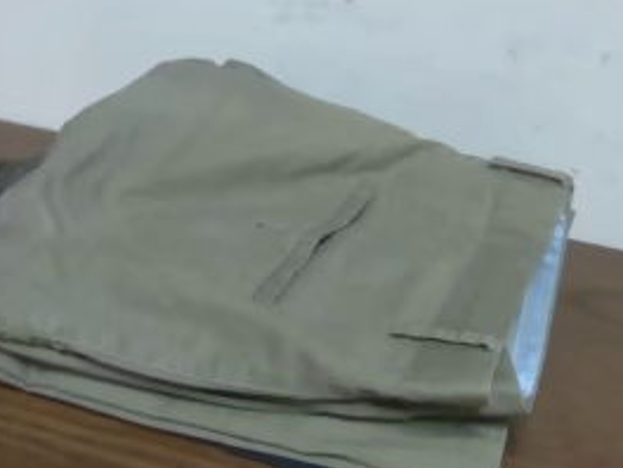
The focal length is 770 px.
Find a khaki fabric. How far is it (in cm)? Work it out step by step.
Pixel: (244, 275)
Opposite edges: (11, 190), (511, 337)
Size in the image = √((511 − 11)² + (337 − 190)²) = 521 px
Actual size ≈ 26.3 cm
Distance from the camera = focal length × actual size ÷ size in the image = 770 × 26.3 ÷ 521 = 38.9 cm
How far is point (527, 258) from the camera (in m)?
0.414
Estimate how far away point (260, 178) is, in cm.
42.5
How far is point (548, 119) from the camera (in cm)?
55.8
